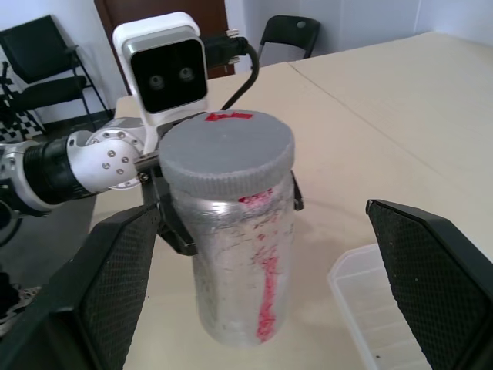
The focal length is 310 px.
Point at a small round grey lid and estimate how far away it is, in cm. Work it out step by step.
Position in the image: (228, 154)
Edges: (159, 159), (293, 151)
Span in the image = sqrt((293 - 159)**2 + (159 - 151)**2) = 134 px
True span ~ 4.5 cm
Depth = focal length * true span / span in the image = 310 * 4.5 / 134 = 10.4 cm
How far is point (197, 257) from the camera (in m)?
0.122
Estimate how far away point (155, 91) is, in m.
0.173
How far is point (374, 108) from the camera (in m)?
0.500
